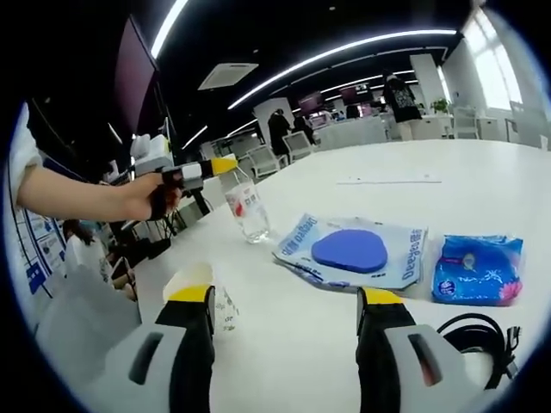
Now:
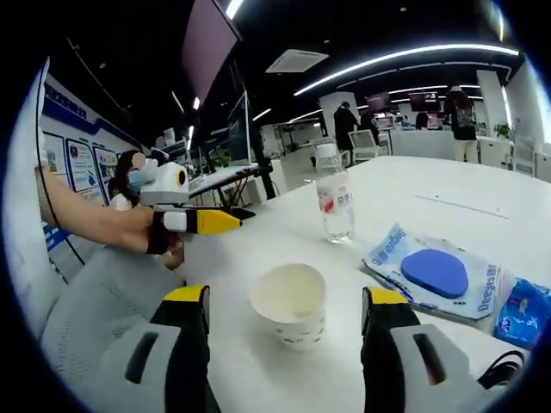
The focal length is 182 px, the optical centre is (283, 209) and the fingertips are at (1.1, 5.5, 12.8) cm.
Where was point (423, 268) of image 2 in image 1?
[334, 249]
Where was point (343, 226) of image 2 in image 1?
[257, 225]
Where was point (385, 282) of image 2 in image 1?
[295, 269]
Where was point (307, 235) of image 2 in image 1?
[231, 241]
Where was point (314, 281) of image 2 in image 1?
[208, 274]
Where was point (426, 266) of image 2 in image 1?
[338, 246]
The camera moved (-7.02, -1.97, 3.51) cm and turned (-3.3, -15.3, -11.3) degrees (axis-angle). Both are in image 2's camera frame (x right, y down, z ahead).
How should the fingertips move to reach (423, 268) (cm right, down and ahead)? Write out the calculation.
Same point in image 1: (334, 249)
Lens distortion: too large to triangulate
Estimated depth ≈ 18.5 cm
Right of the camera ≈ 19.1 cm
Down from the camera ≈ 8.0 cm
Offset = (right, down, depth) - fingertips = (19.1, 8.0, 18.5) - (1.1, 5.5, 12.8) = (18.0, 2.5, 5.7) cm
Would the fingertips close on that exact spot? no
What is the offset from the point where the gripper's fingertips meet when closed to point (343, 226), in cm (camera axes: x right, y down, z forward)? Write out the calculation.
Same point in image 1: (257, 225)
Lens distortion: too large to triangulate
Estimated depth ≈ 30.2 cm
Right of the camera ≈ 10.4 cm
Down from the camera ≈ 3.0 cm
Offset = (right, down, depth) - fingertips = (10.4, 3.0, 30.2) - (1.1, 5.5, 12.8) = (9.3, -2.5, 17.4) cm
Would the fingertips close on that exact spot? no
